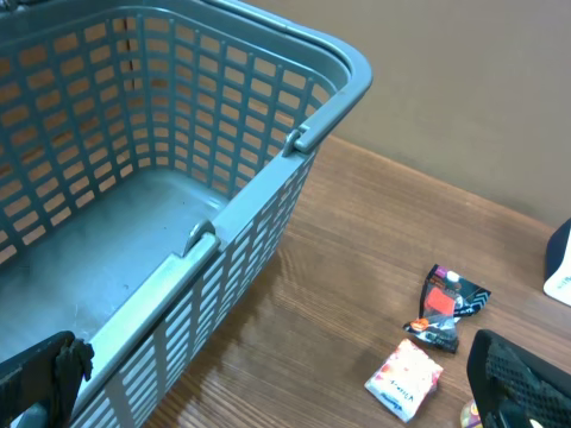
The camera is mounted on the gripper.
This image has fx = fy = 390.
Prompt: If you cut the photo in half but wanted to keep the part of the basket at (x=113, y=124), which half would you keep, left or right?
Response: left

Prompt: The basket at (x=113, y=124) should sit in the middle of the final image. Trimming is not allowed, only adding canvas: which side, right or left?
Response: left

